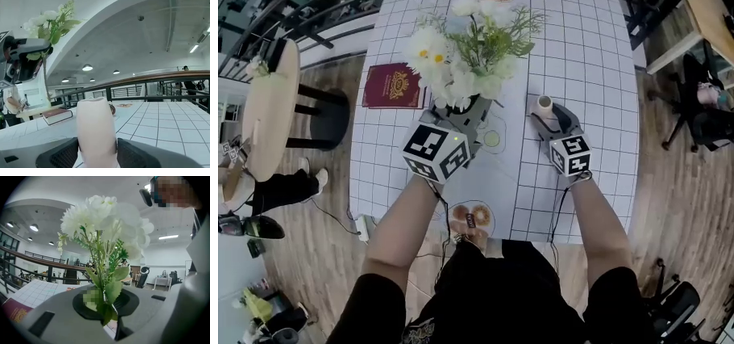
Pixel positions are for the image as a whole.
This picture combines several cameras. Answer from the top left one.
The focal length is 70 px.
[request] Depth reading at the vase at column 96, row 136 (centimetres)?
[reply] Roughly 7cm from the viewpoint.
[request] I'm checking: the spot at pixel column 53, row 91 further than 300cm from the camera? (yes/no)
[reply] yes
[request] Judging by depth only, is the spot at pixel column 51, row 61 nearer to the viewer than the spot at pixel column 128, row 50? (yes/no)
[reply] yes
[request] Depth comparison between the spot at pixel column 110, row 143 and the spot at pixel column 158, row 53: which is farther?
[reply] The spot at pixel column 158, row 53, by depth.
